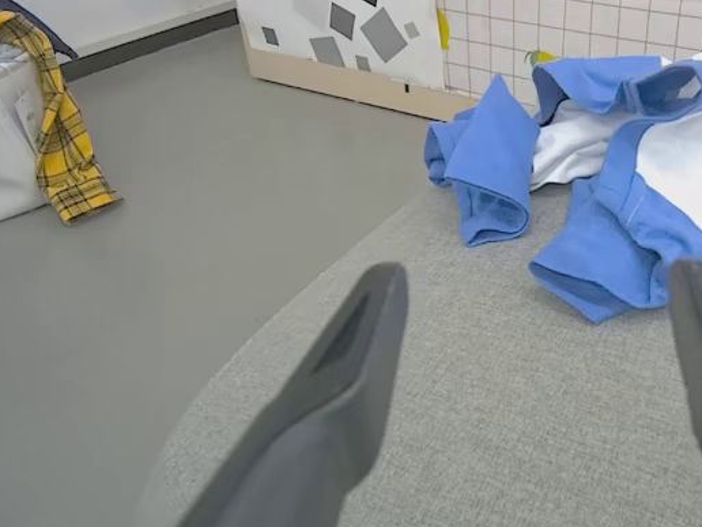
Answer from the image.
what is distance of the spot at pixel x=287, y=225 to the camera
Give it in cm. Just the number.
111.2
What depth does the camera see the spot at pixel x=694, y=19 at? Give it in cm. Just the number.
90.9
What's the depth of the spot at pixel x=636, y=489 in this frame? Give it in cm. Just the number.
23.7
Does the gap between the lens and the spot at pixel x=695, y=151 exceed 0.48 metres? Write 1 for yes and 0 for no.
0
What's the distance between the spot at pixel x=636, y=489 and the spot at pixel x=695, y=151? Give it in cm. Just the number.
18.2
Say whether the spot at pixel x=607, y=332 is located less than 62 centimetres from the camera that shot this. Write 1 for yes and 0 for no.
1
